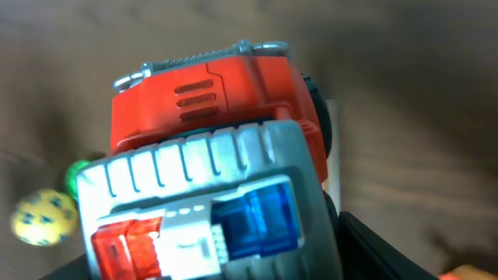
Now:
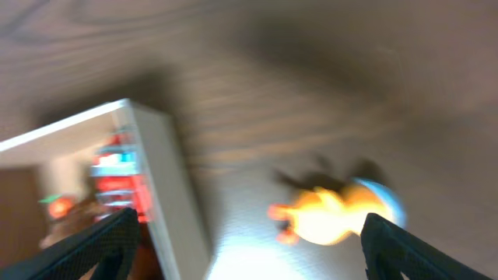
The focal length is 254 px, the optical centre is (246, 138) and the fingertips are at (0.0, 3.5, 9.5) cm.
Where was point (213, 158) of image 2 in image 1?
[363, 186]
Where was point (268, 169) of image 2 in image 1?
[422, 224]
